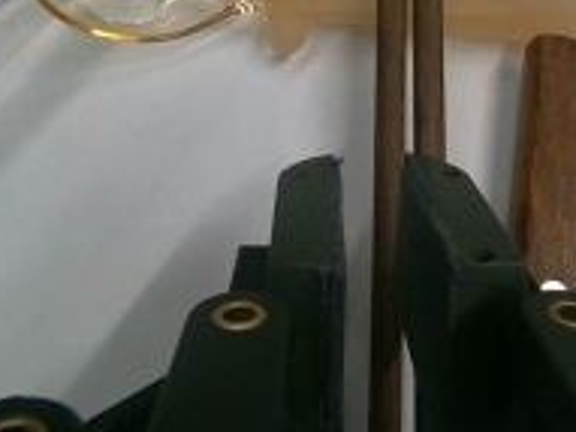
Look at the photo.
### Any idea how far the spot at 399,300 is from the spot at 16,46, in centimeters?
10.0 cm.

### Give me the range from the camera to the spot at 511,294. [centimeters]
7.3 cm.

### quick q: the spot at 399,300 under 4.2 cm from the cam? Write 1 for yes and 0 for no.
0

